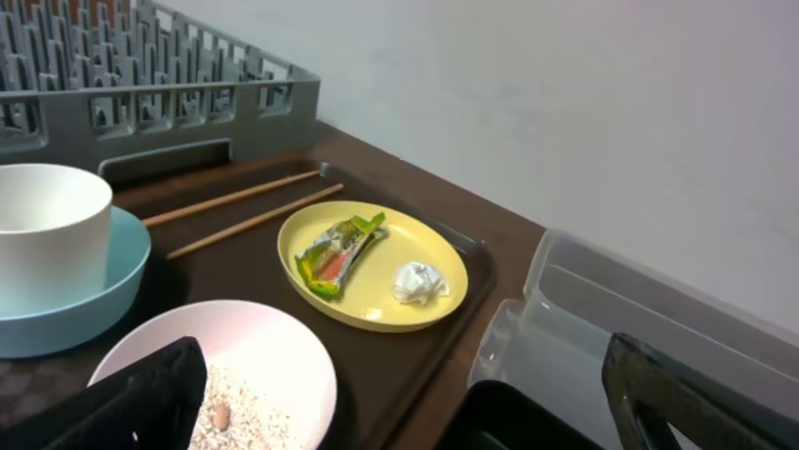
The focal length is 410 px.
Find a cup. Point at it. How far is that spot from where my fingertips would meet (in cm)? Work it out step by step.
Where the fingertips would meet: pixel (395, 372), depth ≈ 9.5 cm
Cup: pixel (54, 195), depth ≈ 24.8 cm
Forward = object depth − fingertip depth = 24.8 − 9.5 = 15.3 cm
Right of the fingertips ≈ -21.1 cm
Down from the fingertips ≈ -5.2 cm
Distance = √(forward² + right² + down²) = √(15.3² + (-21.1)² + (-5.2)²) = 26.6 cm
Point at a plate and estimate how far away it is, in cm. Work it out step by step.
Position in the image: (367, 308)
Edge pixels: (279, 236), (464, 298)
Apparent size = √((464 − 279)² + (298 − 236)²) = 195 px
Physical size ≈ 18.2 cm
Depth = focal length × physical size ÷ apparent size = 410 × 18.2 ÷ 195 = 38.3 cm
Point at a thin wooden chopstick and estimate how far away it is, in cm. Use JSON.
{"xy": [259, 219], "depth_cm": 41.0}
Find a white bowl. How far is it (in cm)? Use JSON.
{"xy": [247, 335], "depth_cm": 25.5}
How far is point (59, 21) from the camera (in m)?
0.610
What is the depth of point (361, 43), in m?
0.647
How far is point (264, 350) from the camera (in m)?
0.255
